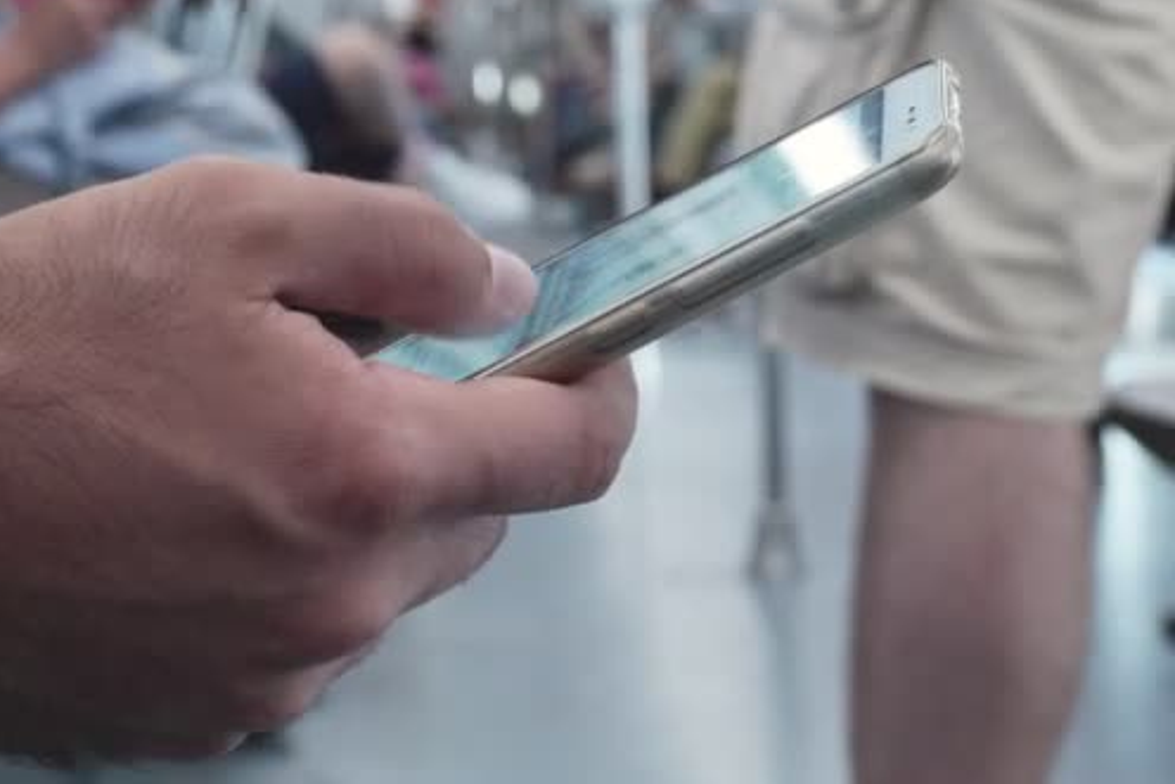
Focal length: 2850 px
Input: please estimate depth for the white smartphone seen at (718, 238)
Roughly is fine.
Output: Around 486 millimetres
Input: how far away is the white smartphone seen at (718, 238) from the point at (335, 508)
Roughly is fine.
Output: Around 87 millimetres
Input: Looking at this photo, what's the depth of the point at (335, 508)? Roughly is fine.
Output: Around 446 millimetres
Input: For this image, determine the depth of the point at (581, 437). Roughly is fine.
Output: Around 477 millimetres
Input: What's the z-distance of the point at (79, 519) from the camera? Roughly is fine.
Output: Around 450 millimetres
